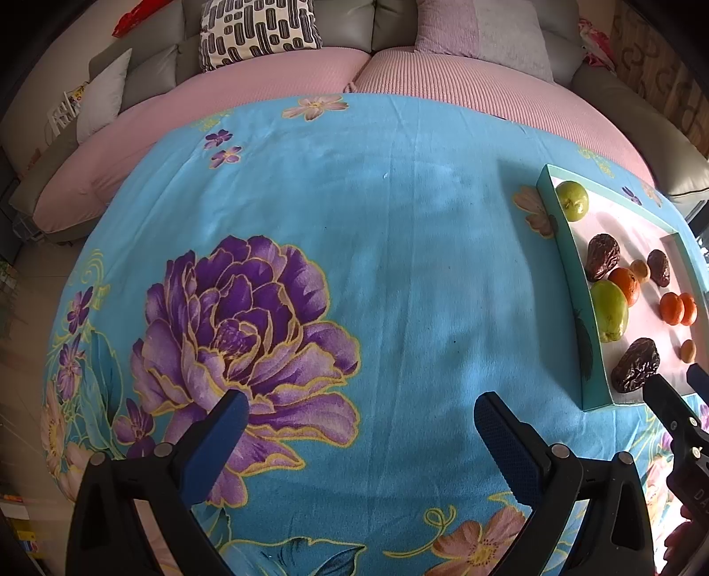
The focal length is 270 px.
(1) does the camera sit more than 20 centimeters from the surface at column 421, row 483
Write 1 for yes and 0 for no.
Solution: 0
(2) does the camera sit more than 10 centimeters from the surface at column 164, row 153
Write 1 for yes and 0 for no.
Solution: 1
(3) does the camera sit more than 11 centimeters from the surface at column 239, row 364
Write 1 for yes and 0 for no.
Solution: 1
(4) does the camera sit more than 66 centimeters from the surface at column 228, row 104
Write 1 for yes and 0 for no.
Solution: 0
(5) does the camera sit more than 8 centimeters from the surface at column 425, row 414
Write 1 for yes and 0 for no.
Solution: 1
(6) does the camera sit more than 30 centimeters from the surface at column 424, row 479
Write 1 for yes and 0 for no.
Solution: 0
